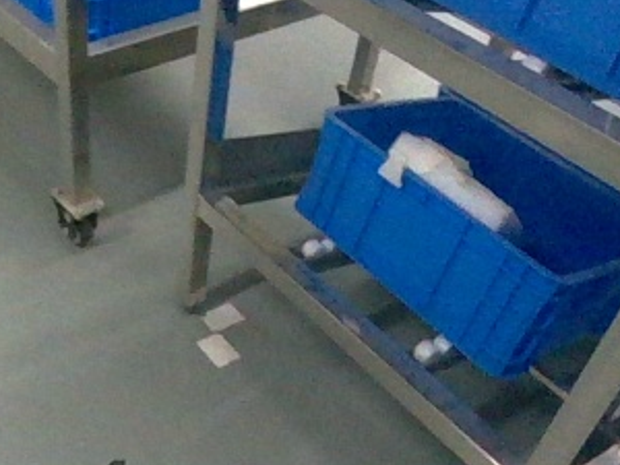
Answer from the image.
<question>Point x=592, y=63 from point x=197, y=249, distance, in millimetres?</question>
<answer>723 mm</answer>
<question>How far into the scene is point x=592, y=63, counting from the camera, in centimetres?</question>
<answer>81.1 cm</answer>
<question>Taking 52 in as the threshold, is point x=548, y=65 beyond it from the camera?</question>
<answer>Nope</answer>
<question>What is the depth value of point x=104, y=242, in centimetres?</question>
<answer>155.6 cm</answer>
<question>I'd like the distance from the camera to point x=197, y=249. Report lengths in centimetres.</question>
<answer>135.6 cm</answer>
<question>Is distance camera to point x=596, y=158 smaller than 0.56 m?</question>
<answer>Nope</answer>
